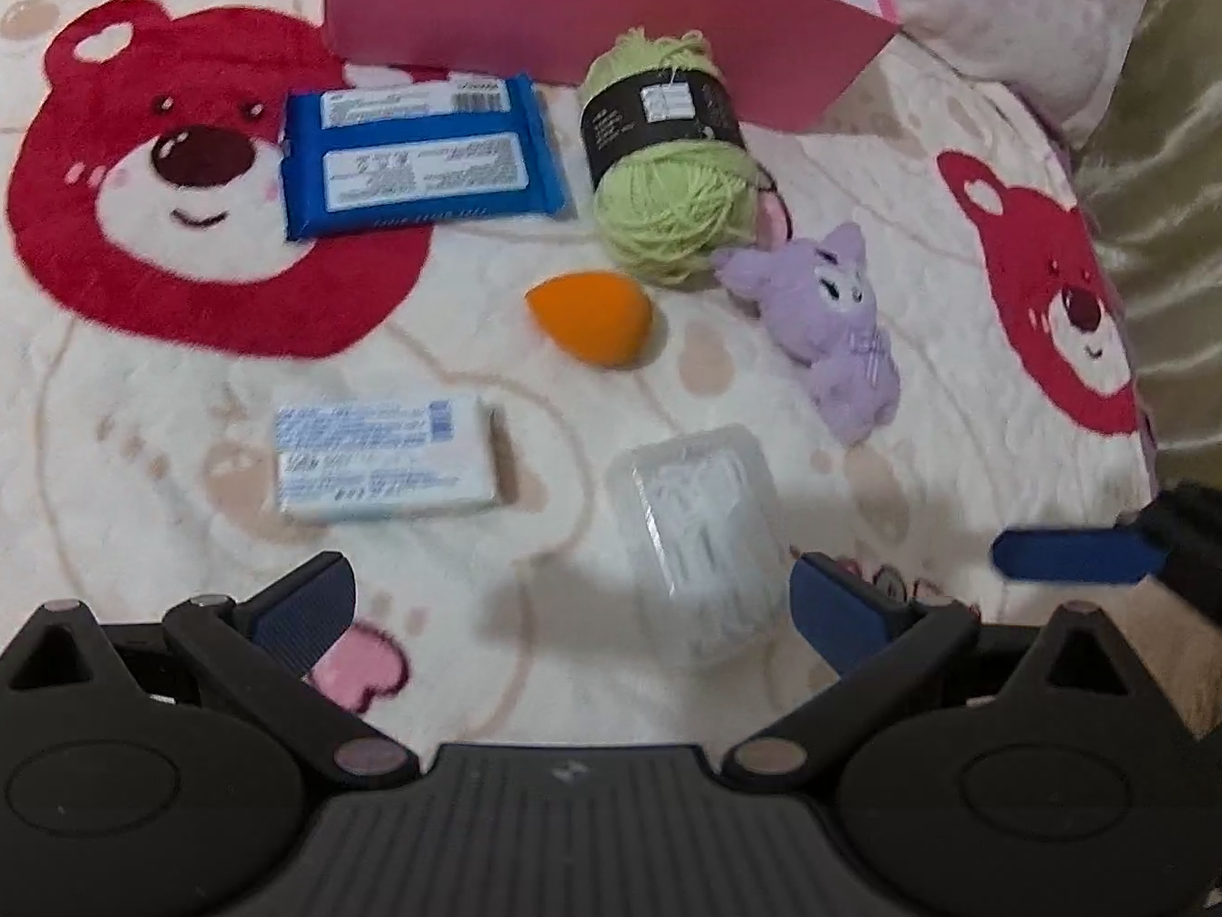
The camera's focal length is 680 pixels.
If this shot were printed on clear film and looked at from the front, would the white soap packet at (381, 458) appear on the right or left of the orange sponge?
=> left
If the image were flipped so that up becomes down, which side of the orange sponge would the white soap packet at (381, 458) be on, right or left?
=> left
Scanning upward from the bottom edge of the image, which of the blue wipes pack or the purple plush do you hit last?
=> the blue wipes pack
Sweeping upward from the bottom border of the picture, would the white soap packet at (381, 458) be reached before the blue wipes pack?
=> yes
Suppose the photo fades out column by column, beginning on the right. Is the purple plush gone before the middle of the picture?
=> yes
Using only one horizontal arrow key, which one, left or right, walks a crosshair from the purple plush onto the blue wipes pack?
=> left
